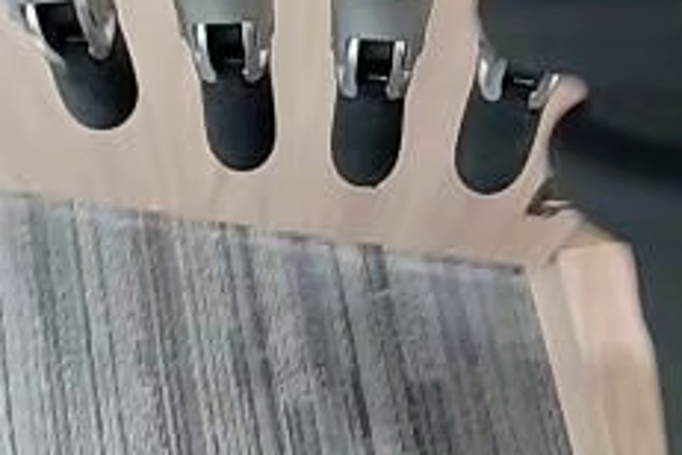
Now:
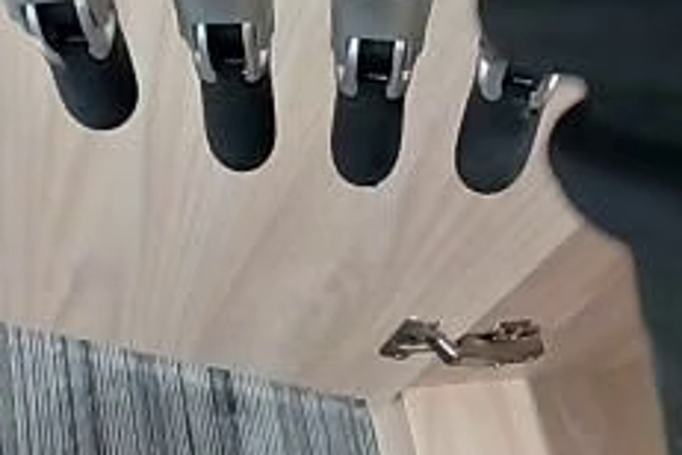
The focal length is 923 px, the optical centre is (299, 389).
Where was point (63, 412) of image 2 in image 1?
[225, 295]
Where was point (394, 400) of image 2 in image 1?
[548, 262]
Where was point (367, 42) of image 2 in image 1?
on the gripper
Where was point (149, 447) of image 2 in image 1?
[306, 325]
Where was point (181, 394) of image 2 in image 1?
[335, 272]
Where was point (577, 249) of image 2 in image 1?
out of view
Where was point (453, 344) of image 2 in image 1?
hidden
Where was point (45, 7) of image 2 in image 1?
on the gripper
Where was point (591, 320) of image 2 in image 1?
out of view
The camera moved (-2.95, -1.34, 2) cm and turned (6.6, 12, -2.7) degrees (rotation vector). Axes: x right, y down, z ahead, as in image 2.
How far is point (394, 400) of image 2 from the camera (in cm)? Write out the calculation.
Match in image 1: (548, 262)
Lens distortion: small
Without the rotation = (548, 262) rotated by (-6.6, -12, 2.7) degrees = (351, 379)
Disparity in x = 351 - 394 = -43 px
Pixels from centre = 351 - 299 = 52 px
Depth = (focal length * move right - pixels from centre * move ahead) / disparity = (923 * (-2.95) - 52 * 2) / (-43) = (-2722.85 - 104) / (-43) = -2826.85 / (-43) = 65.7 cm
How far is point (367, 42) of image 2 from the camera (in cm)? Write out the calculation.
Match in image 1: it moves with the camera, so can't triangulate
Depth: about 15.3 cm
